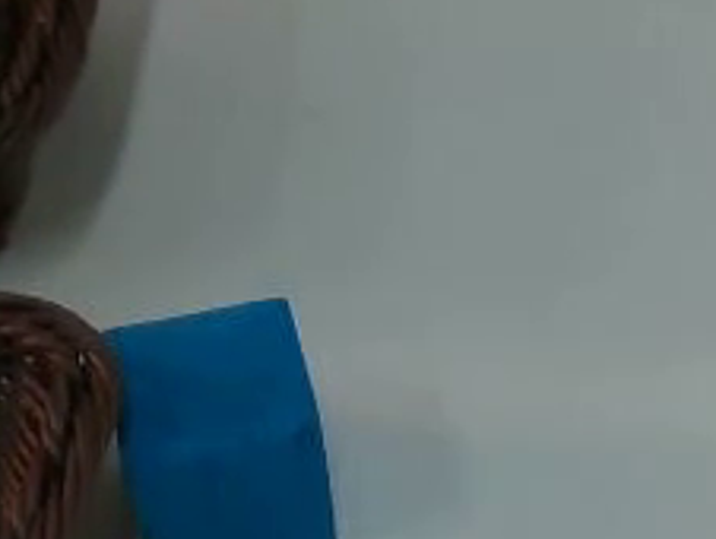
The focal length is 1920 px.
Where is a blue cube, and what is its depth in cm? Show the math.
Position in the image: (220, 426)
Endpoints: (124, 463), (316, 424)
Apparent size = sqrt((316 - 124)**2 + (463 - 424)**2) = 196 px
True size ~ 4.7 cm
Depth = focal length * true size / apparent size = 1920 * 4.7 / 196 = 46.0 cm
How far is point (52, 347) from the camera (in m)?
0.460
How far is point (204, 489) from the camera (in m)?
0.473
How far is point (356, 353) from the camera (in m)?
0.553
